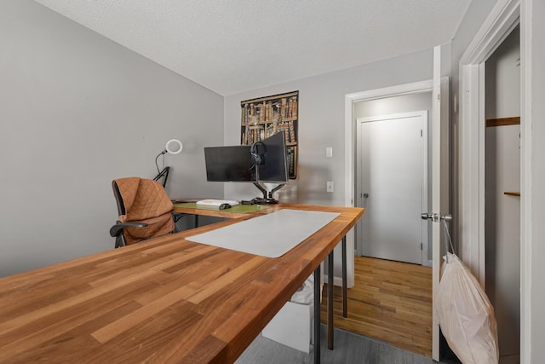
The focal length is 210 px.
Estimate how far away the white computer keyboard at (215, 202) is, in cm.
195.0
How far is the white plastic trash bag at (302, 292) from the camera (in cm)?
143.8
